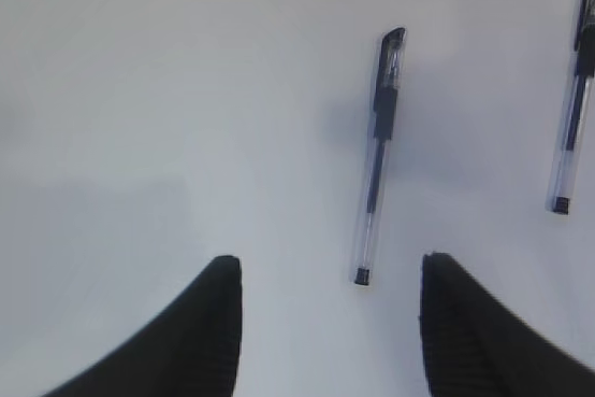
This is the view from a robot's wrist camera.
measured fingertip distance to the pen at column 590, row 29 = 27.4 cm.
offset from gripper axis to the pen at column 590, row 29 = Right by 15.7 cm, up by 2.7 cm.
